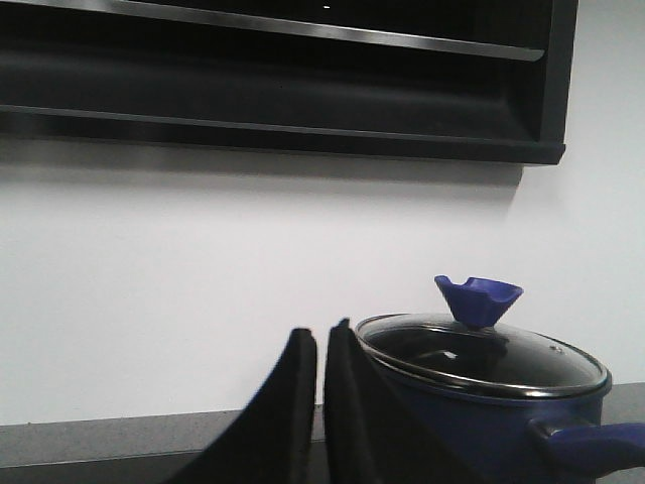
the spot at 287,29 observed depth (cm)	50.2
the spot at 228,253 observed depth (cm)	57.1
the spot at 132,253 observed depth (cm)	54.7
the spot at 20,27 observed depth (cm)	47.4
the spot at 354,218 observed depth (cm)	60.4
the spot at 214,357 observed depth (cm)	57.8
